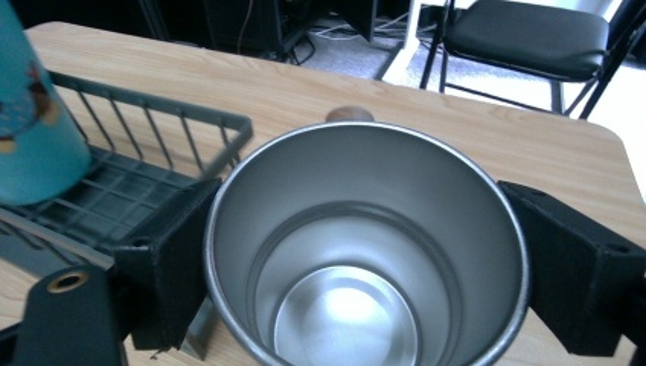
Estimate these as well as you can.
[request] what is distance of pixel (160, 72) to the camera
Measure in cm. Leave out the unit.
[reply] 41.8
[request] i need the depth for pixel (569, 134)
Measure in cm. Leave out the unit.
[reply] 31.5
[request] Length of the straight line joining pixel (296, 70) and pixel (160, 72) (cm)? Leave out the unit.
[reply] 17.2
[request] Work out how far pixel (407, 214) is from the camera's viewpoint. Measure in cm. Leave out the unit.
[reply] 11.1
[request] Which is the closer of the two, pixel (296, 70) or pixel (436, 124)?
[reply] pixel (436, 124)
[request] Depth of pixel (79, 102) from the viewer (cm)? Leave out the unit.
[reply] 37.2
